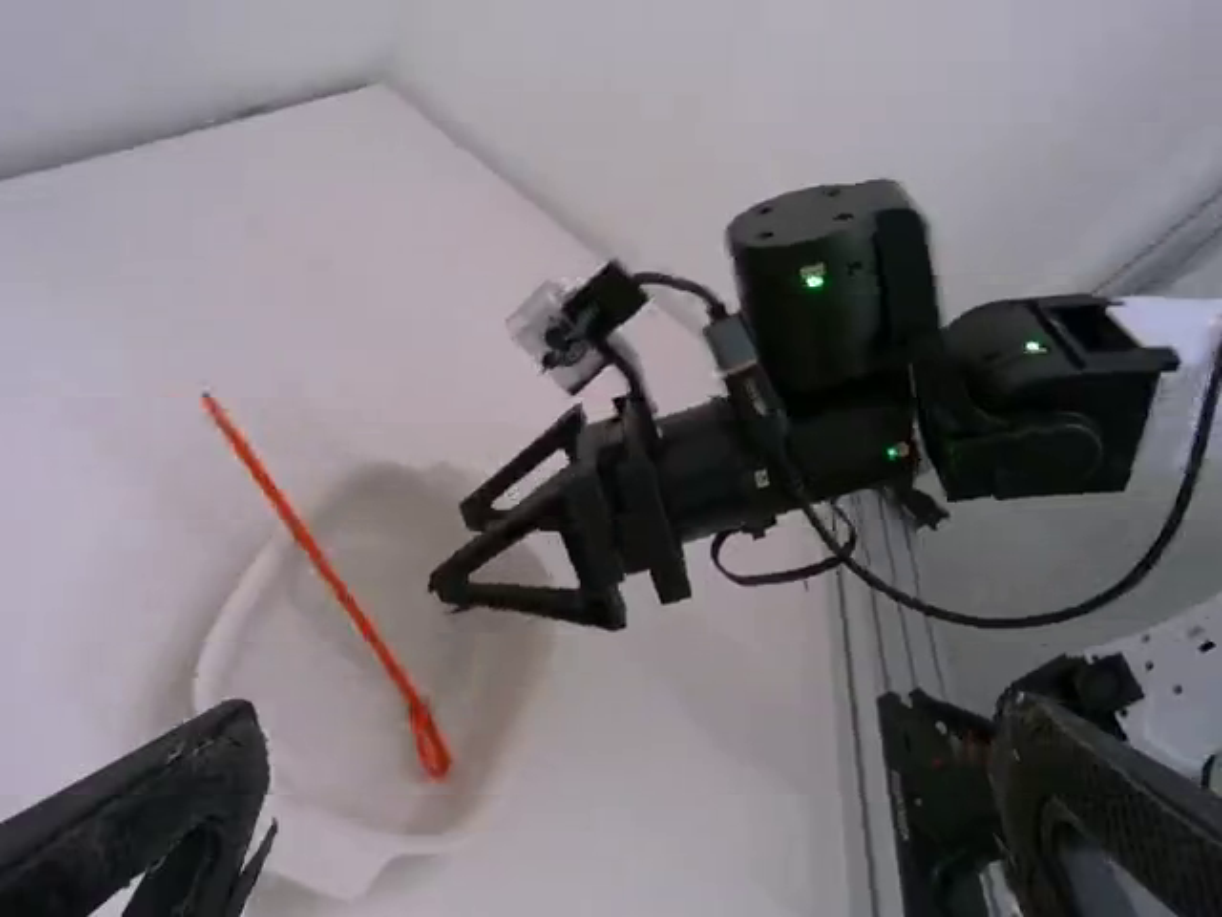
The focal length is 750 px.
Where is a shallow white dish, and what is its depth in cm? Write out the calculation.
Pixel: (354, 803)
Opposite edges: (279, 533), (462, 838)
Size in pixels = √((462 - 279)² + (838 - 533)²) = 356 px
True size ≈ 16.0 cm
Depth = focal length · true size / size in pixels = 750 · 16.0 / 356 = 33.7 cm
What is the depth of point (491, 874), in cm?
34.5
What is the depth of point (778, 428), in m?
0.298
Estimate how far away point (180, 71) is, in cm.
53.4
